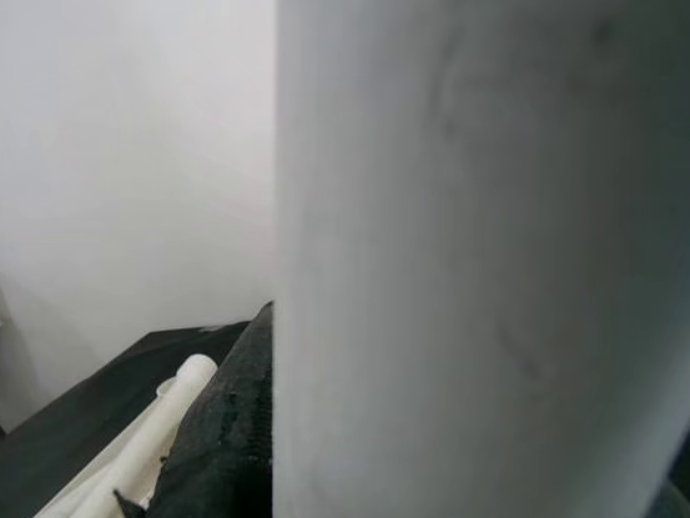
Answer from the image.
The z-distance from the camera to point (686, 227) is 6.6 cm.
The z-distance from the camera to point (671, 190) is 6.5 cm.
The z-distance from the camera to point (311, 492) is 6.9 cm.
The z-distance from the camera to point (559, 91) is 6.2 cm.
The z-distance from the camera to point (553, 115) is 6.2 cm.
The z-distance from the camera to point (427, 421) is 6.6 cm.
